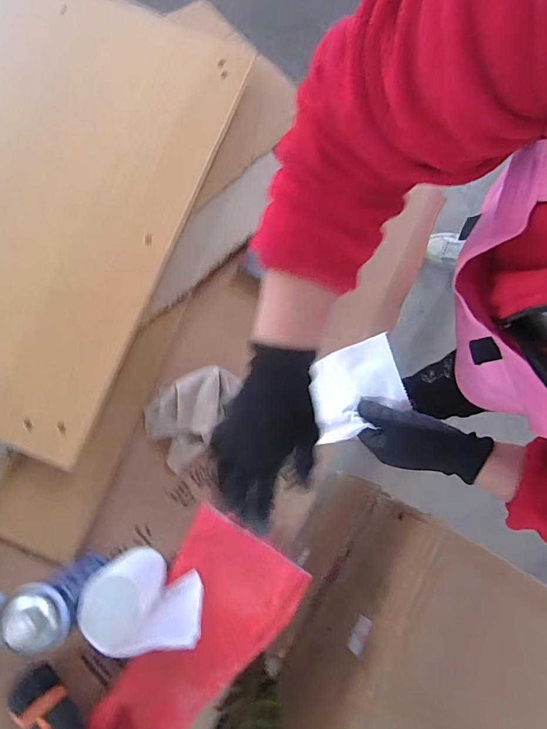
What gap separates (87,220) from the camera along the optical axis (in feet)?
2.125

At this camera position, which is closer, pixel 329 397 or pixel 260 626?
pixel 329 397

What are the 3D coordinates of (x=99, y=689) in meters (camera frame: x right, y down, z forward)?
(-0.215, 0.402, 0.525)

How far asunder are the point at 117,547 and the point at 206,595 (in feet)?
0.467

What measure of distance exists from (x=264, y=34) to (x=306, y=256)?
1575 mm

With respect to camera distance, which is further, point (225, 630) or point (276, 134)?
point (276, 134)

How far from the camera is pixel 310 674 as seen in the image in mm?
715

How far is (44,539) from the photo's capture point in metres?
0.573

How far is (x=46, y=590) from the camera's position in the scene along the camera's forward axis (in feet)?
1.457

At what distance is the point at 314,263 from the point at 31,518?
528 mm

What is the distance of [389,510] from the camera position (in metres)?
0.770

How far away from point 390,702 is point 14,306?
0.728 m

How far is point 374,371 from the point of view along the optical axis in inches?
19.23

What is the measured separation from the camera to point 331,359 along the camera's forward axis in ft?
1.669

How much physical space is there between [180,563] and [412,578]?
311mm

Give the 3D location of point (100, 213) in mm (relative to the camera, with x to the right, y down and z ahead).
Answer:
(-263, -230, 648)

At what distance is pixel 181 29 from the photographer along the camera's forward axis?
0.679 meters

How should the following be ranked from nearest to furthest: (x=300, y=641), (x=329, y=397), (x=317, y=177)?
(x=317, y=177) → (x=329, y=397) → (x=300, y=641)

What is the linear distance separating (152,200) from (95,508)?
1.496 ft

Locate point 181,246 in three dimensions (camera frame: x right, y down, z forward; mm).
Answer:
(-143, -183, 658)

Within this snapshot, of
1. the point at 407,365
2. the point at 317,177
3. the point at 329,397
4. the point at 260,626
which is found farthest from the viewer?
the point at 407,365

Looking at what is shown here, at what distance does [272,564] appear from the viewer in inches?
21.49

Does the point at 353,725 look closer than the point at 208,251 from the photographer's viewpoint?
Yes
